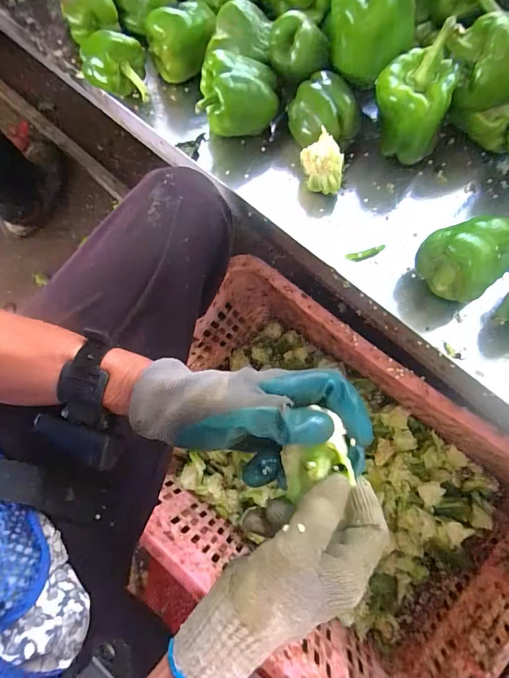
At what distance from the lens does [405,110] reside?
1.227 feet

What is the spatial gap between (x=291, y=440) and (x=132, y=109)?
0.466 metres

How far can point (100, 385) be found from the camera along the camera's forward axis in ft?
0.939

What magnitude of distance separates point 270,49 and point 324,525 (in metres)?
0.464

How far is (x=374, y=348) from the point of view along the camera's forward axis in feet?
1.390

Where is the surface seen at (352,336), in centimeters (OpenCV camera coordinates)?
(11.2, -0.3, 43.0)

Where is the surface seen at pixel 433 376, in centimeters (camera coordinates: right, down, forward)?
(18.9, 4.0, 39.8)

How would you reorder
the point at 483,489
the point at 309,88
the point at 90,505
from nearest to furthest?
the point at 90,505, the point at 309,88, the point at 483,489

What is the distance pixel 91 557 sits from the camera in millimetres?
352

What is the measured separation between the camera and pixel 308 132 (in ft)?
1.382

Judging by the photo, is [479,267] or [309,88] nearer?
[479,267]

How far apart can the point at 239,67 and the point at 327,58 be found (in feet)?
0.311

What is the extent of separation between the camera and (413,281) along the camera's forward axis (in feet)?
1.305

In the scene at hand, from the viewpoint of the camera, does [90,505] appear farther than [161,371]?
Yes

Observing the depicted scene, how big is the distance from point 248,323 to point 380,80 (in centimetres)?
37.6

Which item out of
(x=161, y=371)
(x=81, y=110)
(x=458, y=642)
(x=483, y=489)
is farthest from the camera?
(x=81, y=110)

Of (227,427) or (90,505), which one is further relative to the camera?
(90,505)

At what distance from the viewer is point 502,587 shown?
0.454 meters

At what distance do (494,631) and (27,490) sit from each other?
19.99 inches

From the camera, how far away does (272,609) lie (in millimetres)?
223

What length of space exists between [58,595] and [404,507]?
0.448 metres

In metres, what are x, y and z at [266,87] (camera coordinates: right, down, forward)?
(0.013, -0.275, 0.414)

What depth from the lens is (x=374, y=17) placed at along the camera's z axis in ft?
1.169
